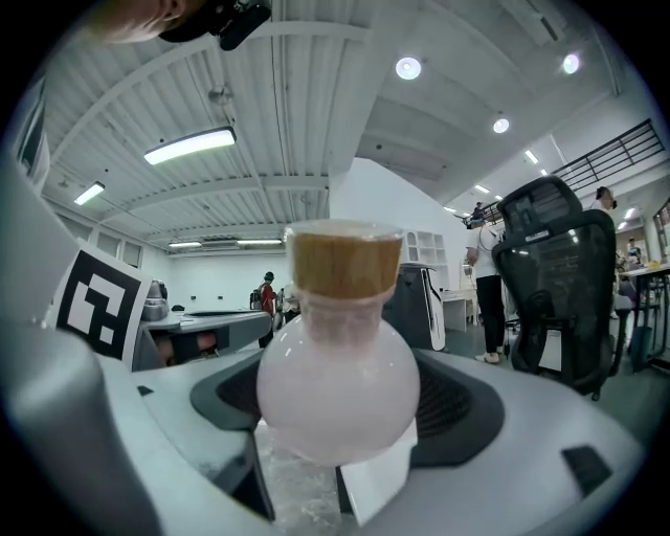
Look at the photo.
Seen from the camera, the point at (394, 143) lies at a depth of 446 centimetres.
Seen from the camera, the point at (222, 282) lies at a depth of 427 centimetres.
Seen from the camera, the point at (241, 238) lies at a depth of 392 centimetres.
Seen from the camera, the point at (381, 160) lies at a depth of 533 centimetres.
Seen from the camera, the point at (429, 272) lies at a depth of 134 centimetres.
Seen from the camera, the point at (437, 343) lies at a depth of 122 centimetres.
